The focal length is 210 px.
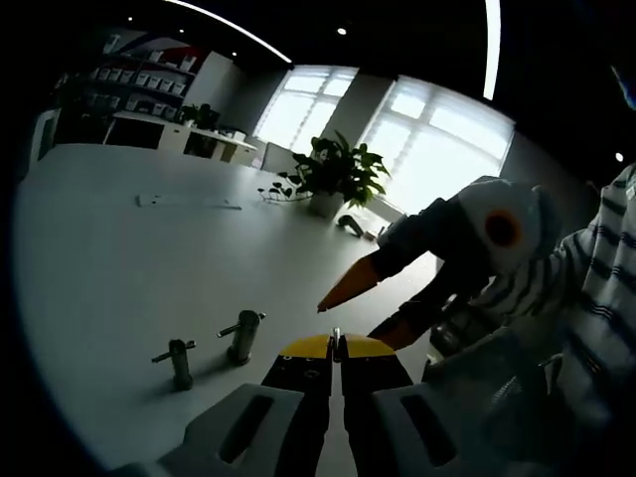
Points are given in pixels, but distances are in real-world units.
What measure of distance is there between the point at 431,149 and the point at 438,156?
0.124m

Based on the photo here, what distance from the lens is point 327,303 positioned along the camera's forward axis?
0.138 metres

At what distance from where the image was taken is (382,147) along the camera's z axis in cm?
245.1

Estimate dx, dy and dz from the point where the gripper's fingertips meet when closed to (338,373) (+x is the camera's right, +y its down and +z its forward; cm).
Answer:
(0.6, 10.7, 10.7)

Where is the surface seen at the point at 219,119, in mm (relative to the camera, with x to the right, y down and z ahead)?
(-2914, -3156, 4178)

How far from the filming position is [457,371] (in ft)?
0.768

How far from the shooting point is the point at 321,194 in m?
0.855

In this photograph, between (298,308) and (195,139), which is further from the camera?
(195,139)

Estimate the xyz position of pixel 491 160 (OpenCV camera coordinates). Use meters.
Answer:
(1.871, -0.936, 1.754)

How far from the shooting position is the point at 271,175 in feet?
4.066

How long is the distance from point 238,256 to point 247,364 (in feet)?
0.688

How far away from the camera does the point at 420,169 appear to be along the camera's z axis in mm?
2225

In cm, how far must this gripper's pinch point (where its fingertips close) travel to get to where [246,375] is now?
13.0

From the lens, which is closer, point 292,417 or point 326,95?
point 292,417

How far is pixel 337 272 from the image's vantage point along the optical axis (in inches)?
18.99

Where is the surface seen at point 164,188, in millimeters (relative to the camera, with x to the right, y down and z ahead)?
(-436, -137, 403)

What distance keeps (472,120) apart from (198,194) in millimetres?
2842

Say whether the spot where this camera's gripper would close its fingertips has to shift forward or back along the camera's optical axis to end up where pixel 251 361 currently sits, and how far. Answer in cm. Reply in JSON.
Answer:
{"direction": "forward", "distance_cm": 7.1}

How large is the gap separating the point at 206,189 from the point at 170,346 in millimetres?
564

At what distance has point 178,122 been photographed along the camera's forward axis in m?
2.331

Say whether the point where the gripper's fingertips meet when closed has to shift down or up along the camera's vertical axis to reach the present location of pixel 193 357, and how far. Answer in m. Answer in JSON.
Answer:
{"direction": "down", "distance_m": 0.058}

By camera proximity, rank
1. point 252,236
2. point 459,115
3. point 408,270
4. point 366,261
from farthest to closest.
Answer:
point 459,115 → point 408,270 → point 252,236 → point 366,261

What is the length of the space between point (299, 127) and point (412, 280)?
3.357m

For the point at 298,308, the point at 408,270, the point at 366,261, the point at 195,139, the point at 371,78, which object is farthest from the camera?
the point at 195,139

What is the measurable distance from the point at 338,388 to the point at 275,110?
174.75 inches

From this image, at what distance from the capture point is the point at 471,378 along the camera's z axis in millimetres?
204

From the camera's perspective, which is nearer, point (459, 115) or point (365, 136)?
point (459, 115)
